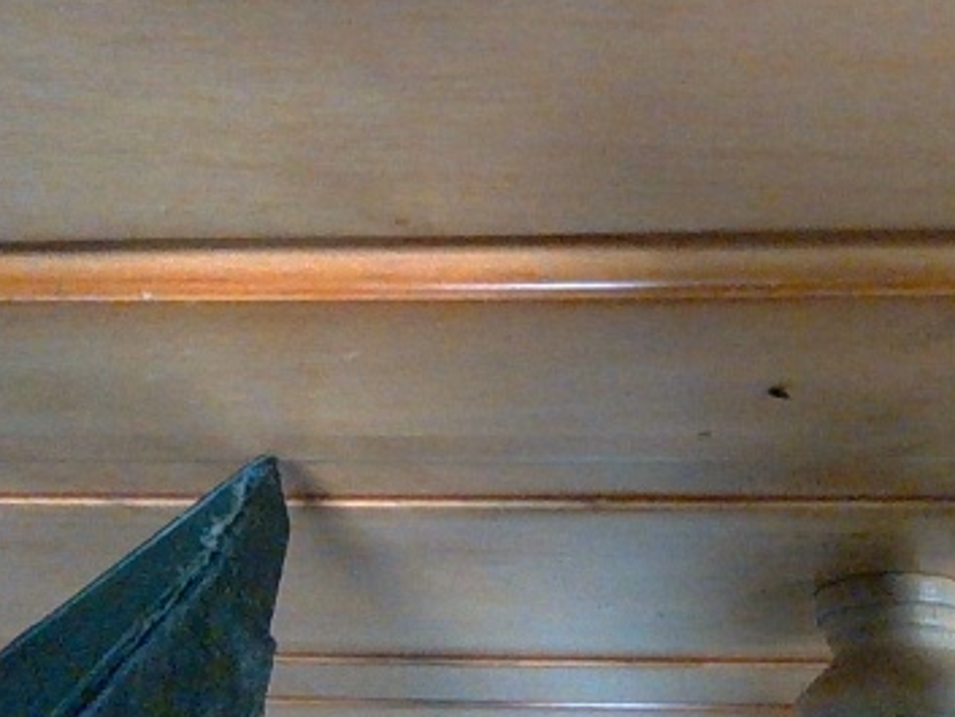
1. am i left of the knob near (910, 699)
yes
